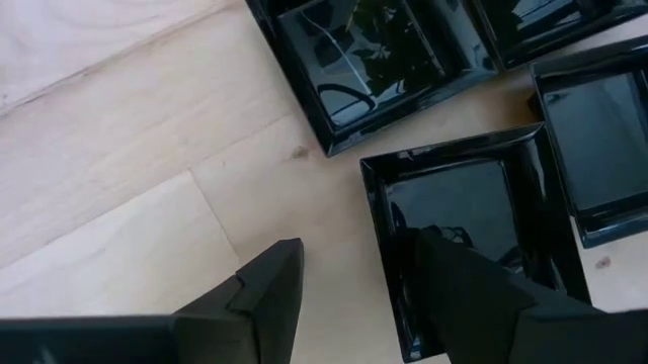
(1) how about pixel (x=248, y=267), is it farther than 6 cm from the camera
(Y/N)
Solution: Y
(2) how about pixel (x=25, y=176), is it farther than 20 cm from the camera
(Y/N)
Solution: N
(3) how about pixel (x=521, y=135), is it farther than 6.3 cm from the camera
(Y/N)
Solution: Y
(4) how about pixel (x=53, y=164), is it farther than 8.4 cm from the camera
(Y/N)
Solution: Y
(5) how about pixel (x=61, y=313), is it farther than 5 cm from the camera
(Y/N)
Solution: Y
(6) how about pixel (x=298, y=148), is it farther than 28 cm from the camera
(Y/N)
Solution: N
